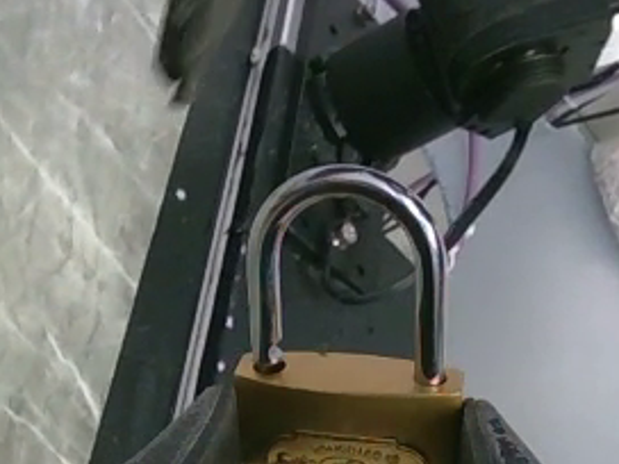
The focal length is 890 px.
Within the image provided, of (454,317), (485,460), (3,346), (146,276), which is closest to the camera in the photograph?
(485,460)

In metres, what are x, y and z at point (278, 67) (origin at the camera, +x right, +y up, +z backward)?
(-0.014, 0.080, -0.449)

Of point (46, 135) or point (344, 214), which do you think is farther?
point (344, 214)

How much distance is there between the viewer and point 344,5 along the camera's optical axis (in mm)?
523

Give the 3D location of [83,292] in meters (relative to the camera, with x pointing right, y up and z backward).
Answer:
(-0.075, -0.021, -0.306)

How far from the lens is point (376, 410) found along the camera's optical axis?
0.138 m

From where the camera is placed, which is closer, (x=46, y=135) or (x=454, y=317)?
(x=46, y=135)

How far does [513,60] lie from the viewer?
38.0cm

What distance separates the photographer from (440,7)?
1.297 ft

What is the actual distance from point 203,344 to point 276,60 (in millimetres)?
170

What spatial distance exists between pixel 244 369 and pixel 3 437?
5.74 inches

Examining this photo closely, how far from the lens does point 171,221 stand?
354 mm

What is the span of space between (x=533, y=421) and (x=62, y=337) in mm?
332

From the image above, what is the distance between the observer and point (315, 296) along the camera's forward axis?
15.77 inches

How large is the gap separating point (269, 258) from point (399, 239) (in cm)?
32.6

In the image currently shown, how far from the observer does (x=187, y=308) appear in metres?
0.342

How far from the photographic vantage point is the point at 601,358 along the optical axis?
66.2cm

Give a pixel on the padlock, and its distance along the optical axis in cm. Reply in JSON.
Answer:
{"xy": [347, 453], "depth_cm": 14.1}
